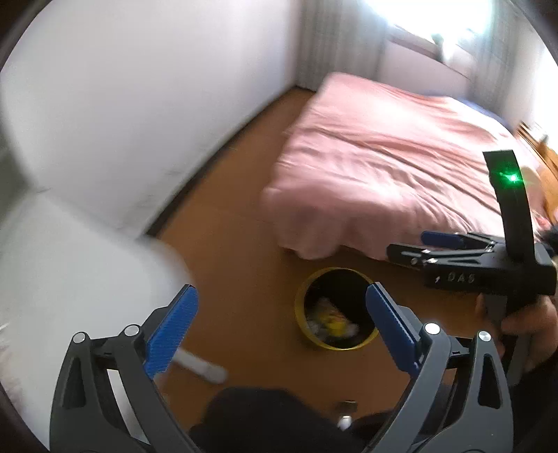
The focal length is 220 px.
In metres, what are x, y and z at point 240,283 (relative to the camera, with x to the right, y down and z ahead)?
(-0.157, 0.218, 0.807)

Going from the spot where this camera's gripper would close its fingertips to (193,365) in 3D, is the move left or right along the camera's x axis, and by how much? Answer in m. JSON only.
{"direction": "left", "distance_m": 0.301}

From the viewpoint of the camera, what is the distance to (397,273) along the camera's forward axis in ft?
2.800

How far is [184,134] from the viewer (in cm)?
90.7

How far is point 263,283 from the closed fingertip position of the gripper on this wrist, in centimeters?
71.0

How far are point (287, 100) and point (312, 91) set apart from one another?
0.593m

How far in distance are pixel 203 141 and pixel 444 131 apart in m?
1.625

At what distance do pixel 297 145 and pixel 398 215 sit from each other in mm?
391

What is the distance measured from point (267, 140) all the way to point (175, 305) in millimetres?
1534

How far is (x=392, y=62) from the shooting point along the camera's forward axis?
5.801 ft

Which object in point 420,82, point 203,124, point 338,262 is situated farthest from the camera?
point 420,82

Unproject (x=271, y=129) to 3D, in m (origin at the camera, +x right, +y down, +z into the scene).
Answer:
(-0.074, -0.782, 1.589)

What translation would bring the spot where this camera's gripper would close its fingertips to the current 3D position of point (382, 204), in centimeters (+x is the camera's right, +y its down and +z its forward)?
(25.7, -9.2, 36.7)

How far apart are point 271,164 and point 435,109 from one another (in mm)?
1544

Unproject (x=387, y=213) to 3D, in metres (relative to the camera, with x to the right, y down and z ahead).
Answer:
(0.268, -0.035, 0.493)

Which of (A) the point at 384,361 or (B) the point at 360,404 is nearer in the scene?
(B) the point at 360,404

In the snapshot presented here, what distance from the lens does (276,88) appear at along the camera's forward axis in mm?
1847

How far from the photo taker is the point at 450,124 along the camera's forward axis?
1165mm

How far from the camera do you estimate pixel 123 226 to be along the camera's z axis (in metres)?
0.692

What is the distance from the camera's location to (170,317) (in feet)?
0.266

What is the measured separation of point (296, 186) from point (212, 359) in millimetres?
631

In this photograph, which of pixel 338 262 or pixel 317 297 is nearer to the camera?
pixel 317 297

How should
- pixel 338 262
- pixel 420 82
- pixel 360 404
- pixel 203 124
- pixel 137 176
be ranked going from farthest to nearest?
pixel 420 82, pixel 203 124, pixel 338 262, pixel 137 176, pixel 360 404

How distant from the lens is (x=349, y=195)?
510mm

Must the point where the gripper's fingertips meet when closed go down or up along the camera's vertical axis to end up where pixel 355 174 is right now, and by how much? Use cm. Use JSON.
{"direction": "up", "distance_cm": 19.6}

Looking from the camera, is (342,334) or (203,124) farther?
(203,124)

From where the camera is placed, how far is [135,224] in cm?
75.9
